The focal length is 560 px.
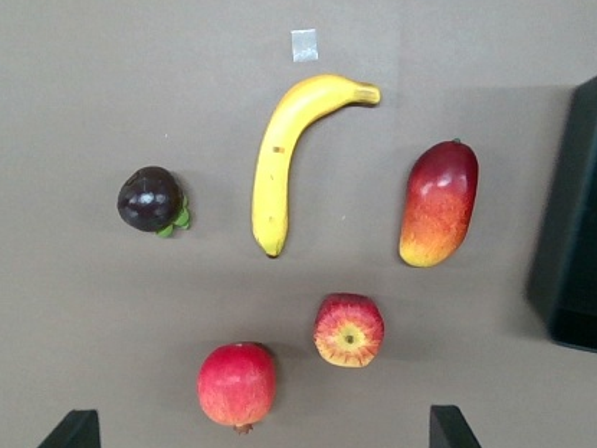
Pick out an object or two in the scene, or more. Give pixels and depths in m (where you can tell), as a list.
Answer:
- box (571, 245)
- banana (278, 153): 0.514 m
- apple (347, 329): 0.509 m
- small white tag (302, 45): 0.533 m

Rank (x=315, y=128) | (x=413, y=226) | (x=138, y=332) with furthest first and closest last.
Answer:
(x=138, y=332), (x=315, y=128), (x=413, y=226)

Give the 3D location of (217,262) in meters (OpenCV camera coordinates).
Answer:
(-0.082, 0.039, 0.570)

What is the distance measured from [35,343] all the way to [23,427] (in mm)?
97

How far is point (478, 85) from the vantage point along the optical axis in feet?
1.74

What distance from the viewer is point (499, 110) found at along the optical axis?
53.2 centimetres

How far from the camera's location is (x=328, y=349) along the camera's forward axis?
511 millimetres

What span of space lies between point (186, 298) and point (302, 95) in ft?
0.78

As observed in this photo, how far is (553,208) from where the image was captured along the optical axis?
0.52 meters

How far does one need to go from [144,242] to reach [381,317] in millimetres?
249

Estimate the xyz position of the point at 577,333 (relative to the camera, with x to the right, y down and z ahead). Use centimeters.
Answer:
(25.1, 9.8, 49.9)

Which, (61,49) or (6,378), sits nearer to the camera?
(61,49)

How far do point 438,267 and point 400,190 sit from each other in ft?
0.28

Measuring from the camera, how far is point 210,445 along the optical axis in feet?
1.97

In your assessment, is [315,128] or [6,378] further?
[6,378]

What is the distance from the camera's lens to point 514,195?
0.54 m

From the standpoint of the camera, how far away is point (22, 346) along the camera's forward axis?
23.46 inches

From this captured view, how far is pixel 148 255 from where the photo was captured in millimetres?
573
